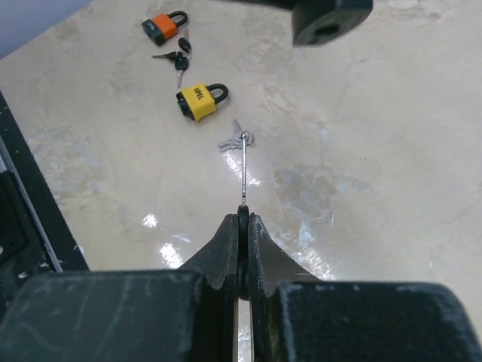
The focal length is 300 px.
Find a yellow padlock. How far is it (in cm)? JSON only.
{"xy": [196, 102], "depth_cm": 39.9}
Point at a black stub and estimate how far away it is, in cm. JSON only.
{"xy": [320, 22], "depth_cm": 13.9}
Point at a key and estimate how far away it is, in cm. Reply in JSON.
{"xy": [181, 64], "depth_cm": 45.6}
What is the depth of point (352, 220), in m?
0.35
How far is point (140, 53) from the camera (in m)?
0.48
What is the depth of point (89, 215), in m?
0.40
